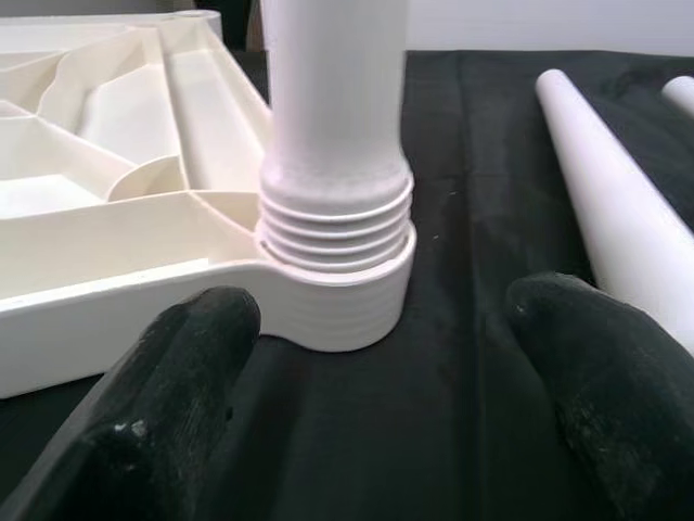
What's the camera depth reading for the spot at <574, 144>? around 0.23 meters
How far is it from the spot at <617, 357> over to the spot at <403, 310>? around 0.11 meters
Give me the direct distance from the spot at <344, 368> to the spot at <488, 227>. around 0.10 meters
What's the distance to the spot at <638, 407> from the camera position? around 0.06 meters
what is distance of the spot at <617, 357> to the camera around 0.07 meters
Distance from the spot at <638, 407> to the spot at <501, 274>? around 0.12 meters
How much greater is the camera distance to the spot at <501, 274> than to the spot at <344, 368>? around 0.03 meters
